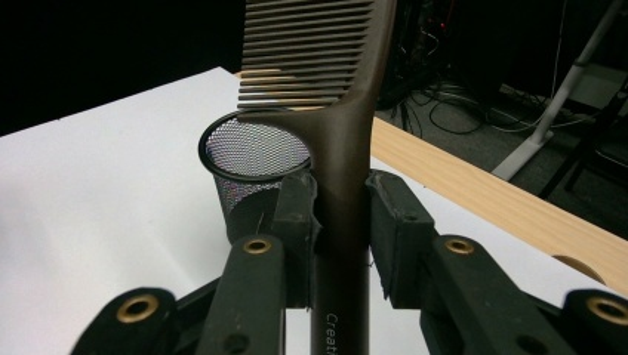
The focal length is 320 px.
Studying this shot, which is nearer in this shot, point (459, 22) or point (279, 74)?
point (279, 74)

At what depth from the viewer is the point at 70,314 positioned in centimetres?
23.5

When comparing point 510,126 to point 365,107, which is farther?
point 510,126

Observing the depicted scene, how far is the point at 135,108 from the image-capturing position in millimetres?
446

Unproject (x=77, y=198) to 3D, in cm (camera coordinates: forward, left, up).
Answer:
(32.2, 23.7, -2.1)

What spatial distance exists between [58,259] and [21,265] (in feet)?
0.091

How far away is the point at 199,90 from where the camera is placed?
0.488m

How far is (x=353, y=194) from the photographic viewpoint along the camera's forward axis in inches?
3.23

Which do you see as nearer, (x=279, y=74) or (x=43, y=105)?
(x=279, y=74)

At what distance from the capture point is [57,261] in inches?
10.57

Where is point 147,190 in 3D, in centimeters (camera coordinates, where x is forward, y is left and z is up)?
(33.2, 17.1, -1.2)

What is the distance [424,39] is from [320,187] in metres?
1.822

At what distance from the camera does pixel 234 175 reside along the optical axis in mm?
201

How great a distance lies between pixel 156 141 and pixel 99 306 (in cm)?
21.2

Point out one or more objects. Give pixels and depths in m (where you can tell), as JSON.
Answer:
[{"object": "mesh cup", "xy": [248, 159]}, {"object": "dark brown comb", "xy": [341, 117], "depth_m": 0.081}]

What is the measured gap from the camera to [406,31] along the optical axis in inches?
60.30

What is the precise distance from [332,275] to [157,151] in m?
0.354

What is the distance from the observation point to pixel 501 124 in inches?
60.87
